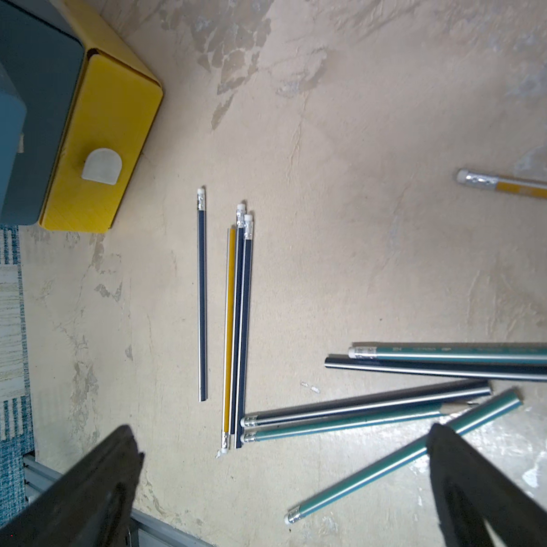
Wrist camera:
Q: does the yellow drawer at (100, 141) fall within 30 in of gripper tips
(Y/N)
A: Y
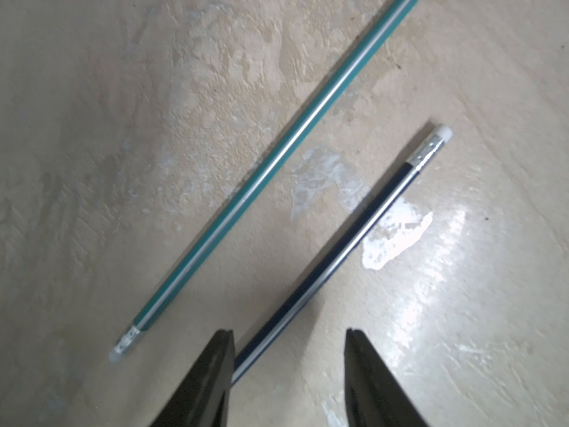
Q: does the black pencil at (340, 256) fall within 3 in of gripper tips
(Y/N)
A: Y
